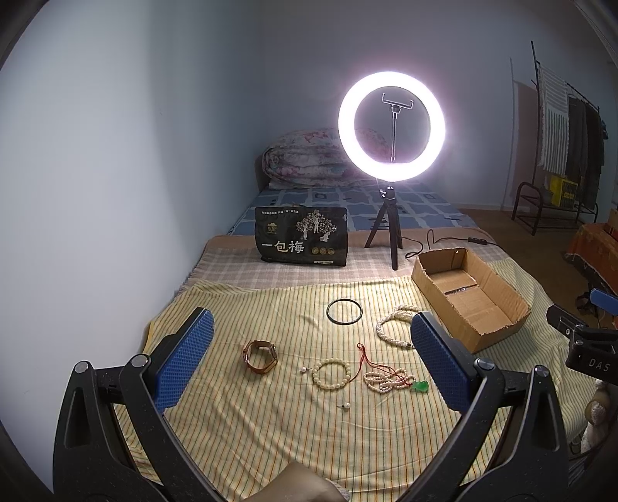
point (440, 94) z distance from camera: 1389 mm.
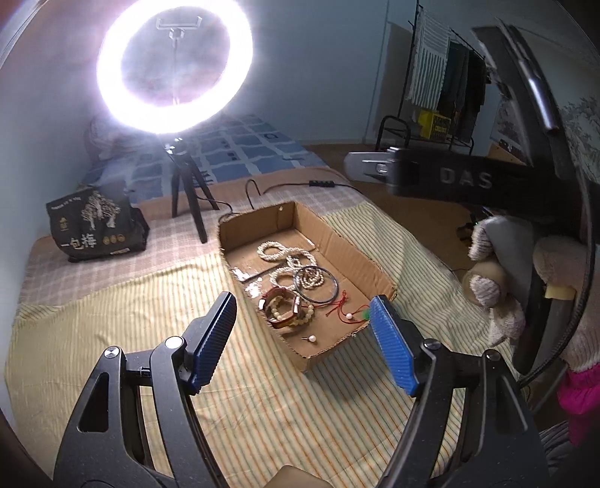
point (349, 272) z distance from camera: 375 mm.
